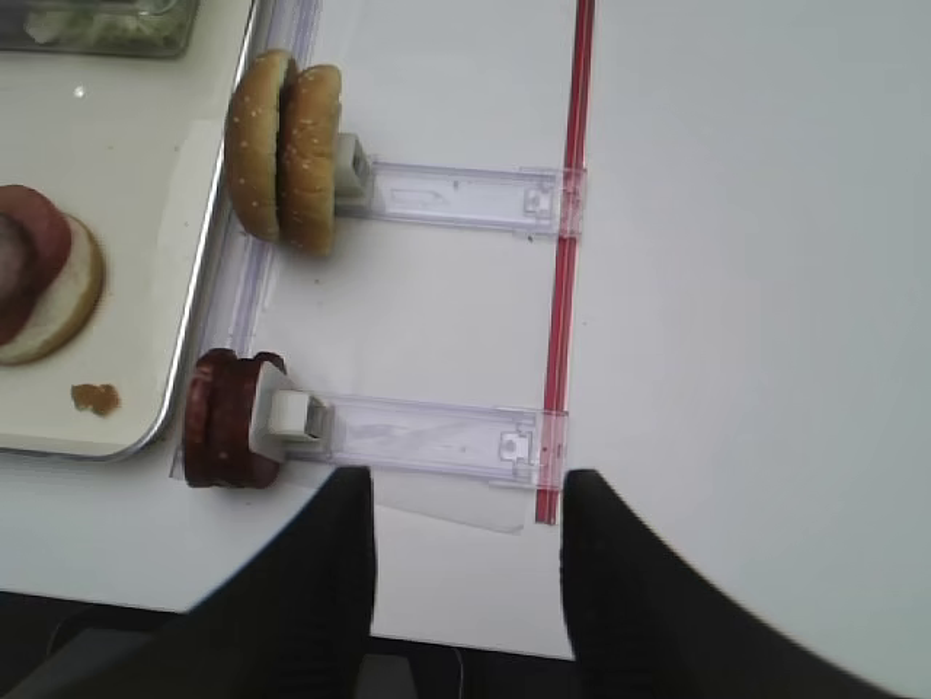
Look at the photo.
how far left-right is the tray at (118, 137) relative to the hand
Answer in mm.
194 mm left
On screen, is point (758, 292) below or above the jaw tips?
above
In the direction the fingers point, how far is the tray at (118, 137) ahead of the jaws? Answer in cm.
31.4 cm
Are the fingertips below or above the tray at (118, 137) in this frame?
below
